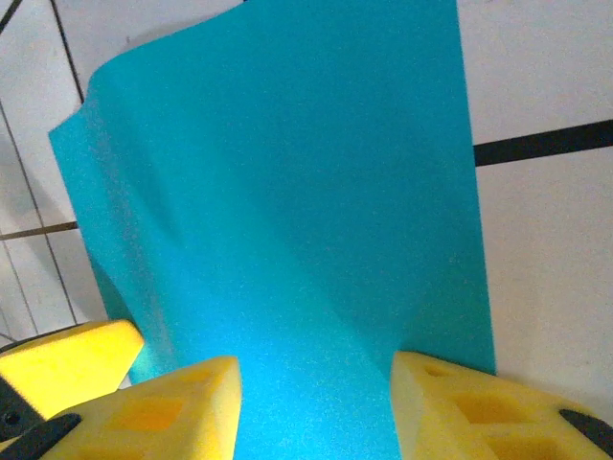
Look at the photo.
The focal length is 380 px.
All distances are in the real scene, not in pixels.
<question>Length of the straight line joining the spot at column 319, row 262 and the spot at column 76, row 199?</question>
<answer>5.7 inches</answer>
<question>Okay, the spot at column 556, row 103 versus the spot at column 319, row 262: which one's closer to the camera?</question>
<answer>the spot at column 556, row 103</answer>
<question>I'd like to know which is nearer the camera: the spot at column 323, row 99 or the spot at column 76, row 199.</question>
<answer>the spot at column 323, row 99</answer>
<question>Using depth, how far is the spot at column 299, row 195 from the spot at column 323, row 99?</question>
<answer>1.0 inches</answer>
